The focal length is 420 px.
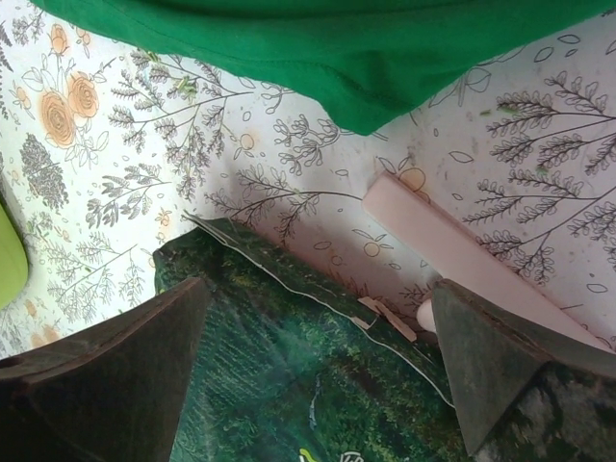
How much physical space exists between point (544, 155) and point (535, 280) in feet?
0.18

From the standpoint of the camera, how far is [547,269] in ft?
0.56

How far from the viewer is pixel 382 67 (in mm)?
162

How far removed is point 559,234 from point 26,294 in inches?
19.19

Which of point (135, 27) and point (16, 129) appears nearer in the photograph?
point (135, 27)

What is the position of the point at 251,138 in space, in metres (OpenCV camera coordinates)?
(-0.030, -0.050, 0.227)

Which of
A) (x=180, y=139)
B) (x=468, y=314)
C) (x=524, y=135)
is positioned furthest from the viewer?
(x=180, y=139)

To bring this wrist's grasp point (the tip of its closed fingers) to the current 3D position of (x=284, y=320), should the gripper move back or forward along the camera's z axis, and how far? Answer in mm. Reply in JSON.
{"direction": "forward", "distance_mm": 40}

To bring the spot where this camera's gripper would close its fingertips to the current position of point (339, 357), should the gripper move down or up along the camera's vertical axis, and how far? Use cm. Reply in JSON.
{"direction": "down", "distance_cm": 3.6}

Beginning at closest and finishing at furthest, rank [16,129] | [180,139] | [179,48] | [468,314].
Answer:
[468,314] → [179,48] → [180,139] → [16,129]

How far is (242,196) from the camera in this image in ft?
0.80

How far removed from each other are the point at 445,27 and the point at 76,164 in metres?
0.28

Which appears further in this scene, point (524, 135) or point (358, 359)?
point (358, 359)

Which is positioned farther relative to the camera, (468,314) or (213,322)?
(213,322)

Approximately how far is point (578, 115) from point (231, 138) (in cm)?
16.6

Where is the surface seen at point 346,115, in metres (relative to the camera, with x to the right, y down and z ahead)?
(0.017, -0.050, 0.179)

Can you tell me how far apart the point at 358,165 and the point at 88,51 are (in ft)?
0.65

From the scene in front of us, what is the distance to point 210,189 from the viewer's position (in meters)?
0.26

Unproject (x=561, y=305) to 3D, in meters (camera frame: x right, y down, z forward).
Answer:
(0.109, 0.032, 0.173)

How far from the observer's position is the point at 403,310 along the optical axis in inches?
8.42

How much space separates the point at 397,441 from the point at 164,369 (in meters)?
0.11

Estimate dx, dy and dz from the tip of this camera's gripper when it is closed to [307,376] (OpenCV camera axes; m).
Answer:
(-0.004, 0.045, 0.037)

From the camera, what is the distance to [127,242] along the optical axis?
0.32 metres

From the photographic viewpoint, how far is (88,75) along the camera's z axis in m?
0.28

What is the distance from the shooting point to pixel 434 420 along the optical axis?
0.17 meters

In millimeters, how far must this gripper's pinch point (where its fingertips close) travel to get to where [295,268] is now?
53

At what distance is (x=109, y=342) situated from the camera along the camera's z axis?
0.09 meters
